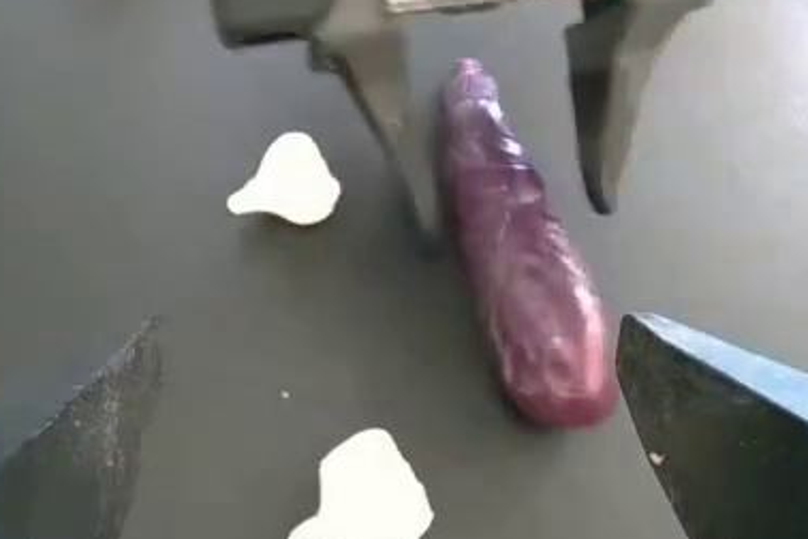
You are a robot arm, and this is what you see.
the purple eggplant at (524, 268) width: 3.4 centimetres
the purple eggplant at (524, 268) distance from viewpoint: 22.7 centimetres
